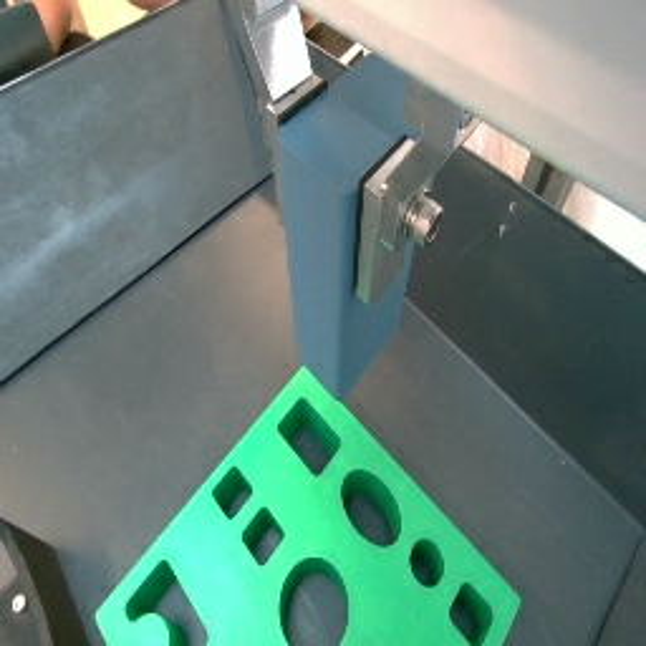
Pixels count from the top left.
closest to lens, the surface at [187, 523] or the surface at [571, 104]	The surface at [571, 104].
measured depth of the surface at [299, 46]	12.4 centimeters.
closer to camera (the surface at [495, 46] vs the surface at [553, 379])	The surface at [495, 46].
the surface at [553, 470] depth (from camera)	38.6 centimeters.
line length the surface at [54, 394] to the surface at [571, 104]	50.9 centimeters.
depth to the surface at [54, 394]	43.7 centimeters.
